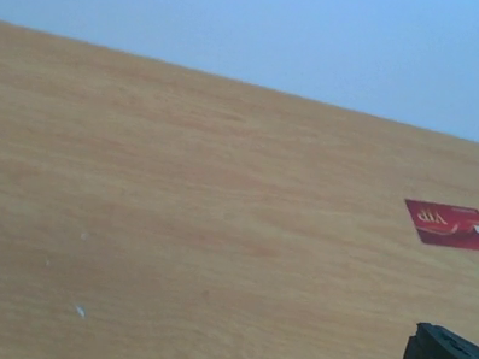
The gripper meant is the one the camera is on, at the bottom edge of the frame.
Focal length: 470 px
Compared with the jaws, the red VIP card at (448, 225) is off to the right.
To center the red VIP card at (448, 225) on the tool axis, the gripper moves 25 centimetres right and 16 centimetres down.
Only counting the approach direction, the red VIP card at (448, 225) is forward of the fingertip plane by 32 centimetres.
